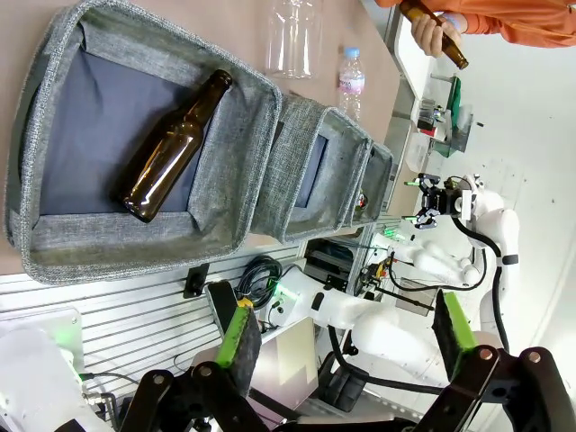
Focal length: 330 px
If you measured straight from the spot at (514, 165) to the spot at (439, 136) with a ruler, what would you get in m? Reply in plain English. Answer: My estimate is 1.29 m.
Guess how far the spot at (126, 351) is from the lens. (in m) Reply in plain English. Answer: Maybe 0.57 m.
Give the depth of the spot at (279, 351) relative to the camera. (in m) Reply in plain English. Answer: About 1.07 m from the camera.
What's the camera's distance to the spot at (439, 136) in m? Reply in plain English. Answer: Depth: 2.26 m.
